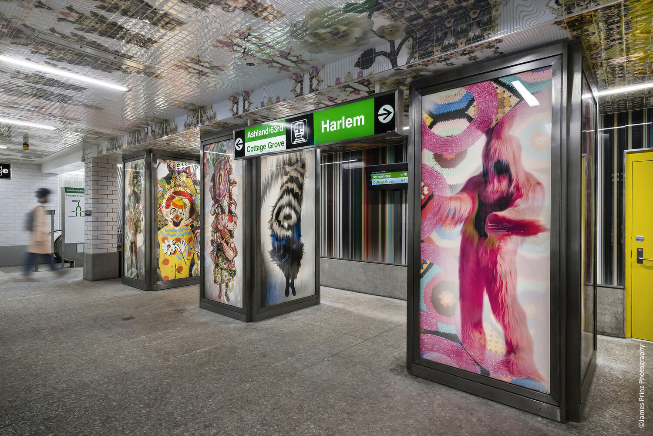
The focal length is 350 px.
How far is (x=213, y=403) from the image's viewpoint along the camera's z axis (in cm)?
277

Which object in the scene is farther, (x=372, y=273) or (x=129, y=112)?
(x=372, y=273)

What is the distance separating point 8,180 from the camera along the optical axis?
10688 millimetres

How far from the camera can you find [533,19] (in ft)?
7.84

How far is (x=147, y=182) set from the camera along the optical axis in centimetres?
701

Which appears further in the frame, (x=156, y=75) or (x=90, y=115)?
(x=90, y=115)

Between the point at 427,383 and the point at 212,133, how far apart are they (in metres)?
4.61

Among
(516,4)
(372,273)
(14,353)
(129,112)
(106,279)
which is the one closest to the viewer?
(516,4)

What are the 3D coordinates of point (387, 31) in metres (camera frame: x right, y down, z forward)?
(0.52, -1.60, 3.02)

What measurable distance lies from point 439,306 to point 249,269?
283 cm

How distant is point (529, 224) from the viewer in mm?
2678

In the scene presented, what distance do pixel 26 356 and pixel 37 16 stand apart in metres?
3.29

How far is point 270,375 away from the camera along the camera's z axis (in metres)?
3.27

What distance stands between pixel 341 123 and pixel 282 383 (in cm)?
247

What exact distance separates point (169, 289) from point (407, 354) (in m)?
5.52

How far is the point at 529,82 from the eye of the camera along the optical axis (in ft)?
8.74

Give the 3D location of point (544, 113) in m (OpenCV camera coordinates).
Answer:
(1.60, -0.77, 2.60)

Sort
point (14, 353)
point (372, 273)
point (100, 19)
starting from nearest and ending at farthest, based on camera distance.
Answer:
point (100, 19), point (14, 353), point (372, 273)

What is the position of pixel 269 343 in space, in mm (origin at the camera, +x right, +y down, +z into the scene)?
(-663, 1452, 4098)

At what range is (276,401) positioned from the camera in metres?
2.81

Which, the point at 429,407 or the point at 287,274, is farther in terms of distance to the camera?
the point at 287,274

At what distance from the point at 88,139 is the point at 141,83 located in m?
4.26

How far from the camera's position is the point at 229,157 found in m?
5.31
